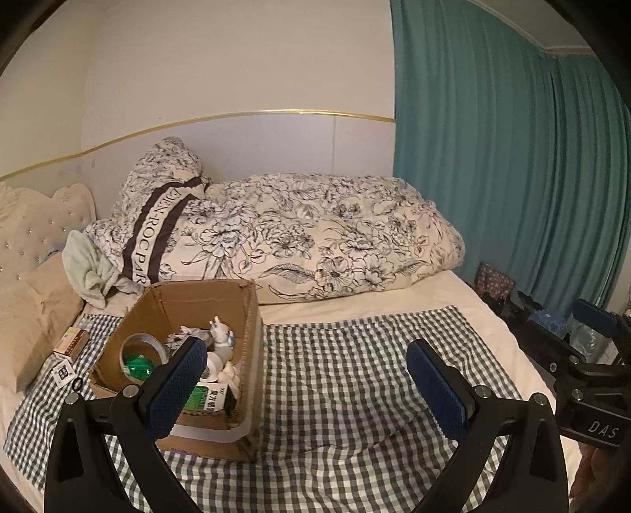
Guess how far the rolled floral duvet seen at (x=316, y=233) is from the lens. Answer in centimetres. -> 66.0 cm
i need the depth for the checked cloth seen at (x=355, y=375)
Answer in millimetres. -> 422 mm
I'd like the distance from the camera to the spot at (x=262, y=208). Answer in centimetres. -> 68.3 cm
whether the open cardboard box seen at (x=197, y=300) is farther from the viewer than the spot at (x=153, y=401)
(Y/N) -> Y
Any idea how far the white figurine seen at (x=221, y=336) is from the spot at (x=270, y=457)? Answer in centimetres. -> 24.3 cm
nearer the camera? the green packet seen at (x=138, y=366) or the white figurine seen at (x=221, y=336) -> The green packet
